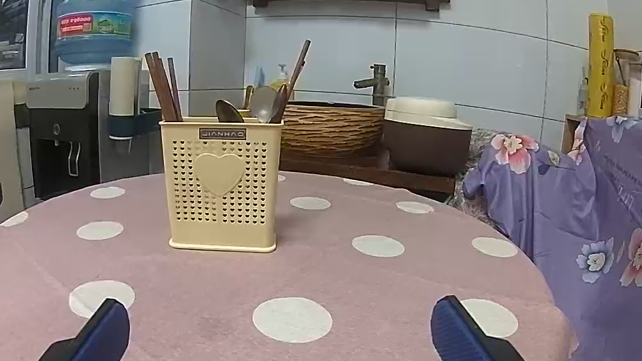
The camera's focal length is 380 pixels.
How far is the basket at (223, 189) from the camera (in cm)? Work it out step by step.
Real size ≈ 15.3 cm
Edge pixels: (215, 249), (221, 123)
Size in the image = √((221 − 215)² + (249 − 123)²) = 126 px
Depth = focal length × real size / size in the image = 380 × 15.3 / 126 = 46.1 cm
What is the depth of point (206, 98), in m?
1.234
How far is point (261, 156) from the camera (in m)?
0.420
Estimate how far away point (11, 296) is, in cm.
30.6
